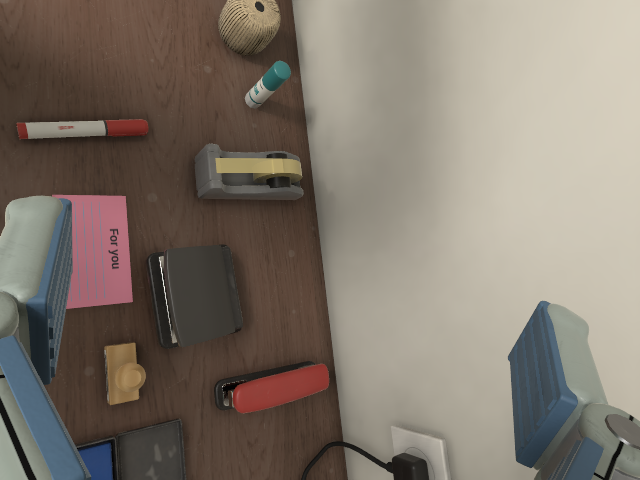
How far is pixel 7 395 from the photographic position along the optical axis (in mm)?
63

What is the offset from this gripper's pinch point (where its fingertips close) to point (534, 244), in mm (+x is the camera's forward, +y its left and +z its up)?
(267, -190, 9)

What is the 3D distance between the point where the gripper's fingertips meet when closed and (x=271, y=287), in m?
0.507

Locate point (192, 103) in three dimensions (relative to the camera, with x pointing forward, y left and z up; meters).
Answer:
(0.607, 0.172, 0.184)

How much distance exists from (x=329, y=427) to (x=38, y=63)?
58.9 cm

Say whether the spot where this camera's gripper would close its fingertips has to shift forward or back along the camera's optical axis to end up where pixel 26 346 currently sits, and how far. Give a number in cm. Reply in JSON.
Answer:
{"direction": "back", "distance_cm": 4.2}

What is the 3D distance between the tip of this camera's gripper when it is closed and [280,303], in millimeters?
512

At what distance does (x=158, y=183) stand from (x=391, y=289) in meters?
0.319

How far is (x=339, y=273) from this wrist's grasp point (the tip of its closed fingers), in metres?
0.520

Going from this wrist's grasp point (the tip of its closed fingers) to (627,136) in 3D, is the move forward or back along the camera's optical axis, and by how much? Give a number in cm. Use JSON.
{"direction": "forward", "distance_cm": 20.4}

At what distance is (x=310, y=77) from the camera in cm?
69.1

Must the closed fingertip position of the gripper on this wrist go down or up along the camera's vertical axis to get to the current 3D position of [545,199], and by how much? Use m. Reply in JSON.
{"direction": "up", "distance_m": 0.047}

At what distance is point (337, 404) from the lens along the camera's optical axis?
65.3cm

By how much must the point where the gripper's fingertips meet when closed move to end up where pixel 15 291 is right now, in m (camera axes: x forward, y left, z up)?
(-0.046, 0.052, 0.004)

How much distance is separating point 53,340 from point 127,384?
397mm

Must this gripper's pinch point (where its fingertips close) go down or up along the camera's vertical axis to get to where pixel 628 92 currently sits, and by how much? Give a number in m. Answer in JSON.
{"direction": "up", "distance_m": 0.120}

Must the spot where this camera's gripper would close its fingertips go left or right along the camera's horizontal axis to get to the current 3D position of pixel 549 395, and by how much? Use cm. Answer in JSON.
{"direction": "right", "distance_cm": 5.2}

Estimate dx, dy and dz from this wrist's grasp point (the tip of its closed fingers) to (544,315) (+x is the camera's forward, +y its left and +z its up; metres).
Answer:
(-0.004, -0.063, -0.008)

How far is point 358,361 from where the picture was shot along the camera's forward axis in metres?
0.614

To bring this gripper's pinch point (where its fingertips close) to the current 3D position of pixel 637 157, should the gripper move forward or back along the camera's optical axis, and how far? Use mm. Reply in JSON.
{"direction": "forward", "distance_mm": 199}
